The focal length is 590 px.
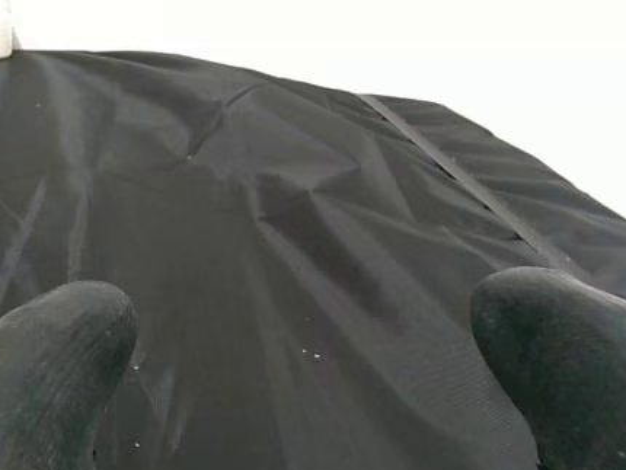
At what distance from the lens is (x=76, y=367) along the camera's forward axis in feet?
0.239

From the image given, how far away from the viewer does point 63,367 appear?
0.071 metres

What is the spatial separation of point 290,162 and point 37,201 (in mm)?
158

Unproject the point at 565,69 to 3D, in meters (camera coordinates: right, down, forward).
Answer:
(0.233, -0.154, 0.569)

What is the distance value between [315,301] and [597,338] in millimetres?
175

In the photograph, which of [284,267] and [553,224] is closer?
[284,267]

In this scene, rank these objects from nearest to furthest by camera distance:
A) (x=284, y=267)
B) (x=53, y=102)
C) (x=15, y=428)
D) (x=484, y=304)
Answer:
1. (x=15, y=428)
2. (x=484, y=304)
3. (x=284, y=267)
4. (x=53, y=102)

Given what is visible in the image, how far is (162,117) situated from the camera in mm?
390

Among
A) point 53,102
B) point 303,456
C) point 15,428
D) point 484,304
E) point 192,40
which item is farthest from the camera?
point 192,40

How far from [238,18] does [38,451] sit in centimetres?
51.3

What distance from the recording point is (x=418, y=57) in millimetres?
557

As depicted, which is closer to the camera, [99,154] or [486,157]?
[99,154]

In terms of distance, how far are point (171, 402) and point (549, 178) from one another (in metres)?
0.378

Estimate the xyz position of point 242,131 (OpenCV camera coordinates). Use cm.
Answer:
(-4.9, -7.0, 39.9)

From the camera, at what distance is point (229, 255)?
268 millimetres

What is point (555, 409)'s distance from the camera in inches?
3.19

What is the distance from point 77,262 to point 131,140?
0.431 feet

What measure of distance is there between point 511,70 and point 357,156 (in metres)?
0.242

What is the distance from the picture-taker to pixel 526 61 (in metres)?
0.564

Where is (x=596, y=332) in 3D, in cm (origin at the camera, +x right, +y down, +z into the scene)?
(3.6, 1.2, 7.8)

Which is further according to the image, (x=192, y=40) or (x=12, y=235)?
(x=192, y=40)

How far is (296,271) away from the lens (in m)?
0.267

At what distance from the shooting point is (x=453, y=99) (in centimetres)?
57.6
